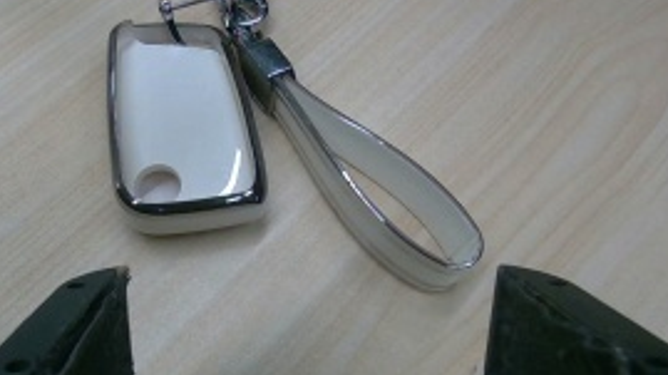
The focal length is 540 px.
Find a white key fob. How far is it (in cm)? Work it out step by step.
Location: (185, 147)
Endpoints: (110, 131), (251, 120)
Size in pixels = √((251 − 110)² + (131 − 120)²) = 141 px
True size ≈ 3.9 cm
Distance from the camera = focal length × true size ÷ size in pixels = 540 × 3.9 ÷ 141 = 14.9 cm
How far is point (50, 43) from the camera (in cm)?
17.4
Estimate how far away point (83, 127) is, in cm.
16.3
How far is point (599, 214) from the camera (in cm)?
15.8
